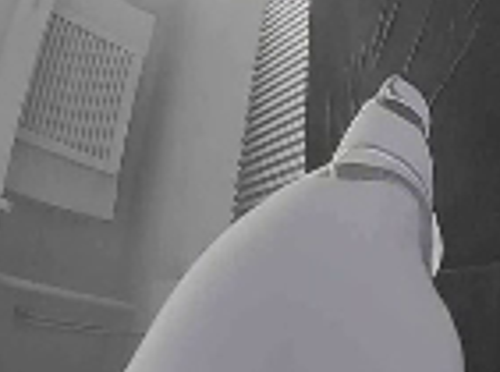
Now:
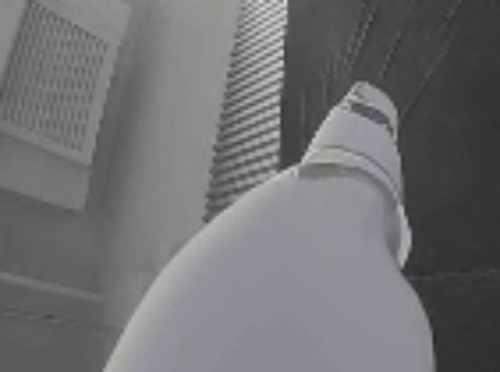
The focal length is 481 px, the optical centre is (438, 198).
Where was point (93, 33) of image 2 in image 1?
[118, 44]
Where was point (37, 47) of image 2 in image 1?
[61, 59]
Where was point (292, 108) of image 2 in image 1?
[317, 106]
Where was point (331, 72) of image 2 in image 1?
[355, 68]
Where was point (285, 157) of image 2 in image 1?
[311, 157]
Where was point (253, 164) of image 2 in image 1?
[280, 165]
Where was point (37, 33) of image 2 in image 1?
[62, 46]
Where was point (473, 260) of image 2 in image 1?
out of view
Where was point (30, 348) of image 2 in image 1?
[59, 357]
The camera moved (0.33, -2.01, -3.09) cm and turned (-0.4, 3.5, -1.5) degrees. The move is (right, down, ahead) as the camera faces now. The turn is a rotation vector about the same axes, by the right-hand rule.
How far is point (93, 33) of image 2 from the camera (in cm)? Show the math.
Match in image 1: (118, 44)
Lens distortion: too large to triangulate
Depth by eye: about 182.3 cm
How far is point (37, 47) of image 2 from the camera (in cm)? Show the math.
Match in image 1: (61, 59)
Lens distortion: too large to triangulate
Depth by eye: about 157.9 cm
